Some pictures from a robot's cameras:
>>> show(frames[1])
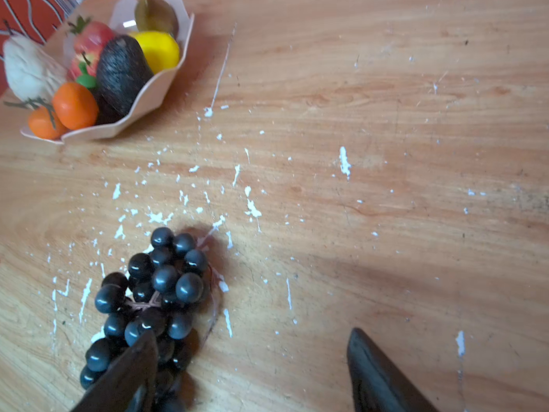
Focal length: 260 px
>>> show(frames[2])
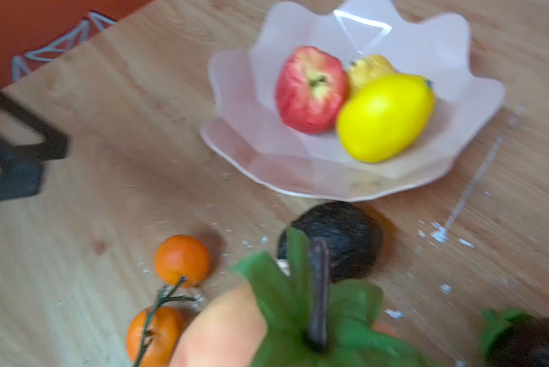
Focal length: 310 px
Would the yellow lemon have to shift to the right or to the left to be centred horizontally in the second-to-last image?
right

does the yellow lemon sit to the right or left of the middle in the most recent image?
right

